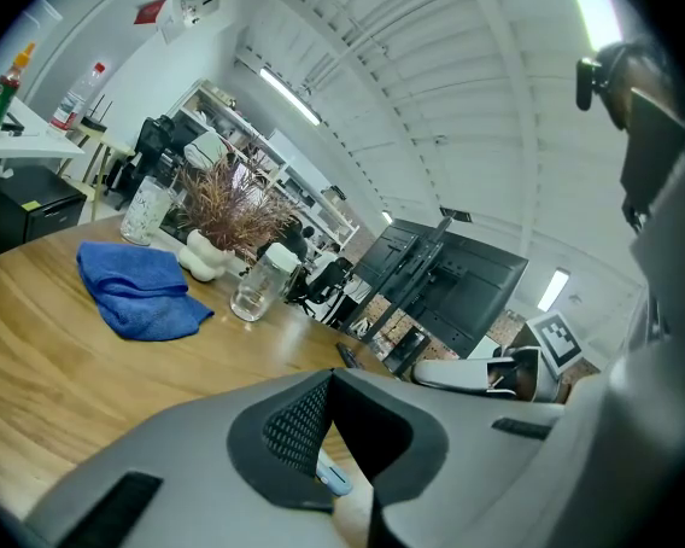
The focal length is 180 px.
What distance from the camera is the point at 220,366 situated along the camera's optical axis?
0.191 m

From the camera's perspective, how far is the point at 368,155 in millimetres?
3021

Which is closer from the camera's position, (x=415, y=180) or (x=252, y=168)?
(x=252, y=168)

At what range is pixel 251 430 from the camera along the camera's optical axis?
0.045 metres

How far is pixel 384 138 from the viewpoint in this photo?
7.923 feet

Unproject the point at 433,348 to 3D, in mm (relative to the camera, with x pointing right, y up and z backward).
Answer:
(1912, -1520, -3429)

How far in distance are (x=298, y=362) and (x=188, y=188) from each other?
0.400 metres

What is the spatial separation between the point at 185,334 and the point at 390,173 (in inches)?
144.76

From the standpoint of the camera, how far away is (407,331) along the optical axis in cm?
373.9

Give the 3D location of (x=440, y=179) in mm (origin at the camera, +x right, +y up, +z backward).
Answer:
(1494, 1437, -2445)

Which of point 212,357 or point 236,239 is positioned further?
point 236,239

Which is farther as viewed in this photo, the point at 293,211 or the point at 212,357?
the point at 293,211

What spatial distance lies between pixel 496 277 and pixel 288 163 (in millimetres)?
3220

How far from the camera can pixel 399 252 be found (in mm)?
1453

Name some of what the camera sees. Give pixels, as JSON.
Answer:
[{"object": "knife", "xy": [332, 474]}]

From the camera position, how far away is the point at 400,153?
98.49 inches

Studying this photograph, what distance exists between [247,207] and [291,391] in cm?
31.7

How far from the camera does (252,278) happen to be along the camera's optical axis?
12.50 inches
